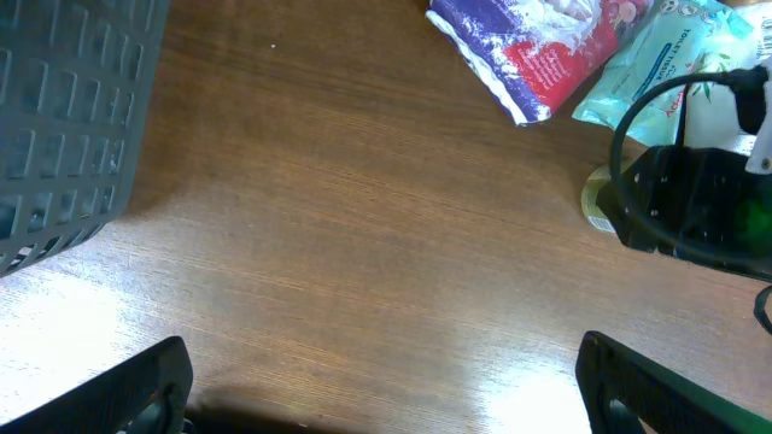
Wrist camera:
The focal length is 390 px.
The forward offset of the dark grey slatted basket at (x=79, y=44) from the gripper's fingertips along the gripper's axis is 18 cm.
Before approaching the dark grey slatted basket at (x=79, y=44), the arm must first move 18 cm to the left and 6 cm up.
